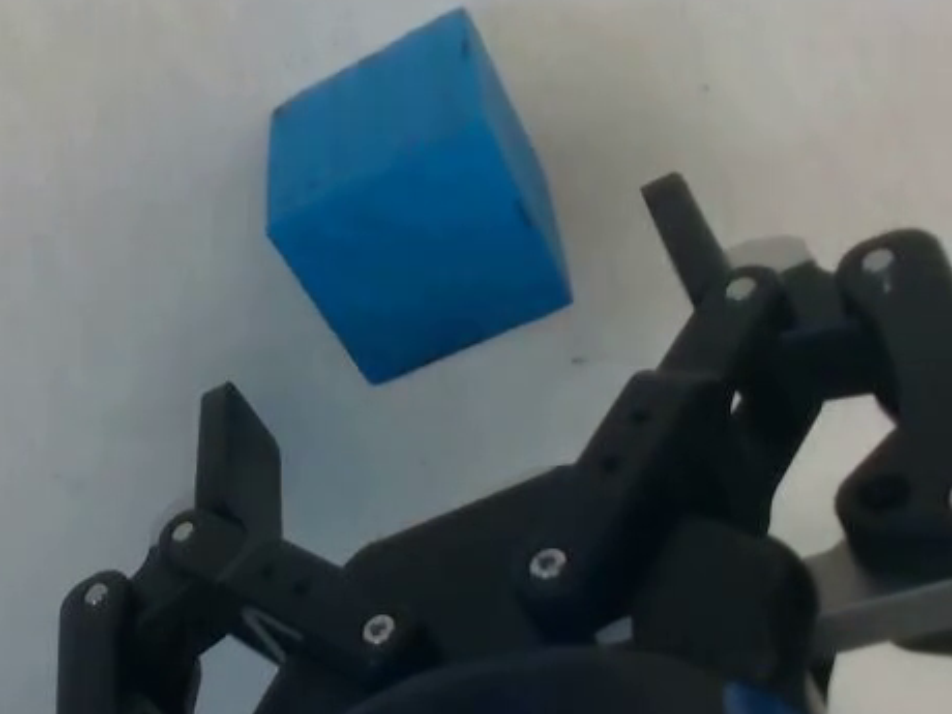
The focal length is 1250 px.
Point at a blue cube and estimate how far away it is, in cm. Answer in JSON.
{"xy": [417, 195], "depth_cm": 24.6}
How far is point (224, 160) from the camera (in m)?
0.298
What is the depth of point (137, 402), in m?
0.351
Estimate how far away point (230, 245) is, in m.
0.314
